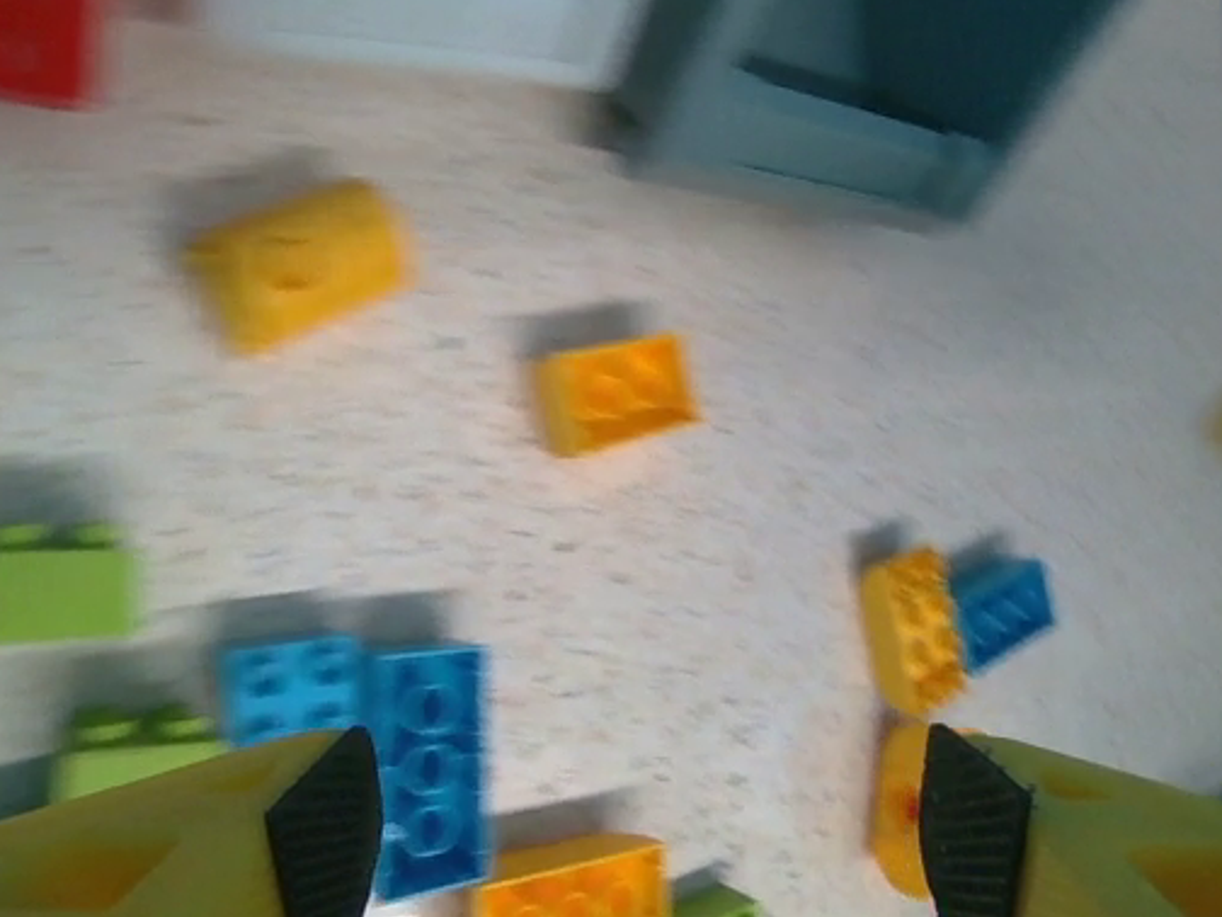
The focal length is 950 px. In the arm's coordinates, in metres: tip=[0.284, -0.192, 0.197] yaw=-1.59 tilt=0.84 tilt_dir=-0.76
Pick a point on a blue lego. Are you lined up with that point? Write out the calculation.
Blue lego: pixel (423, 765)
Going straight down, the gripper lands at: (221, 629)
Gap right in the picture ≈ 0.049 m
Gap up in the picture ≈ -0.037 m
Picture right, in the arm's axes = (cos(yaw), sin(yaw)) = (cos(-1.59), sin(-1.59)) = (-0.019, -1.000)
Picture up, in the arm's axes = (-sin(yaw), cos(yaw)) = (1.000, -0.019)
Move = gap right × picture right + gap up × picture up = 0.049 × (-0.019, -1.000) + (-0.037) × (1.000, -0.019) = (-0.038, -0.048) m
Target = tip + move = (0.284, -0.192) + (-0.038, -0.048) = (0.246, -0.240) m
Length of the move = √((-0.038)² + (-0.048)²) = 0.061 m
Lined up (within 0.02 m)? 0.061 ≥ 0.02, so no
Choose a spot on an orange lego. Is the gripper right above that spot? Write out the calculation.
Orange lego: pixel (568, 910)
Going straight down, the gripper lands at: (221, 629)
Gap right in the picture ≈ 0.096 m
Gap up in the picture ≈ -0.085 m
Picture right, in the arm's axes = (cos(yaw), sin(yaw)) = (cos(-1.59), sin(-1.59)) = (-0.019, -1.000)
Picture up, in the arm's axes = (-sin(yaw), cos(yaw)) = (1.000, -0.019)
Move = gap right × picture right + gap up × picture up = 0.096 × (-0.019, -1.000) + (-0.085) × (1.000, -0.019) = (-0.087, -0.094) m
Target = tip + move = (0.284, -0.192) + (-0.087, -0.094) = (0.197, -0.286) m
Length of the move = √((-0.087)² + (-0.094)²) = 0.128 m
Lined up (within 0.02 m)? 0.128 ≥ 0.02, so no
